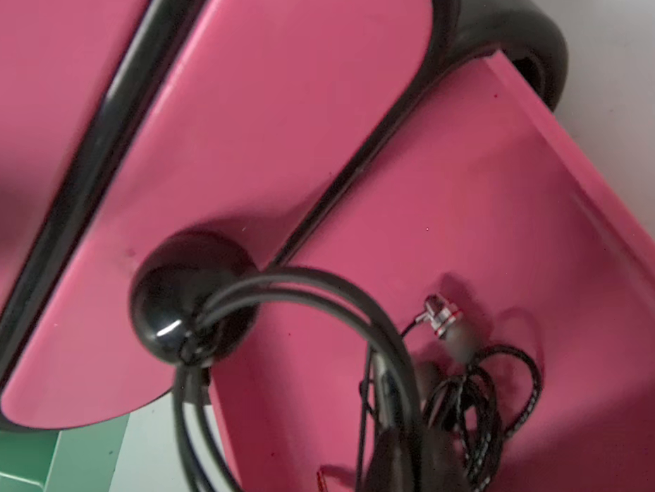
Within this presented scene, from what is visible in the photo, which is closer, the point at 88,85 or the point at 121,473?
the point at 88,85

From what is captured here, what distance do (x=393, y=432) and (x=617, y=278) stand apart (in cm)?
7.7

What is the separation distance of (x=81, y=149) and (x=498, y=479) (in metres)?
0.138

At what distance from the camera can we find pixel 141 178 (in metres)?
0.107

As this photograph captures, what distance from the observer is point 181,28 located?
3.28 inches

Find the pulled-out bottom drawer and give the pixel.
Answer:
(638, 264)

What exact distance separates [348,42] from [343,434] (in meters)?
0.146

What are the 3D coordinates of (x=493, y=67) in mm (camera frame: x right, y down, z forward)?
(44, -44, 116)

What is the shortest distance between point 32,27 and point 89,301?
7.4 centimetres

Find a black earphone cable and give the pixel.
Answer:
[309,281]

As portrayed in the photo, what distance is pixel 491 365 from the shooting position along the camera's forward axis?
0.491ft

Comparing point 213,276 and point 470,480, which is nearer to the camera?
point 213,276

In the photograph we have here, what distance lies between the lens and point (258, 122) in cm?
10.5

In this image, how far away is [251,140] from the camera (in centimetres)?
10.8

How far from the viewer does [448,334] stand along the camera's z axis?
0.515ft

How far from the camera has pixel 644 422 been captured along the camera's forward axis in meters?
0.118

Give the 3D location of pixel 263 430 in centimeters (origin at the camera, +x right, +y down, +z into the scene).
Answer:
(-2.4, 6.9, 20.9)

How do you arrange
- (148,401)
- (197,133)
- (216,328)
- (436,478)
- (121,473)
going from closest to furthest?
(436,478) < (197,133) < (216,328) < (148,401) < (121,473)

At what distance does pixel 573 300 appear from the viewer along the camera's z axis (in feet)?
0.434
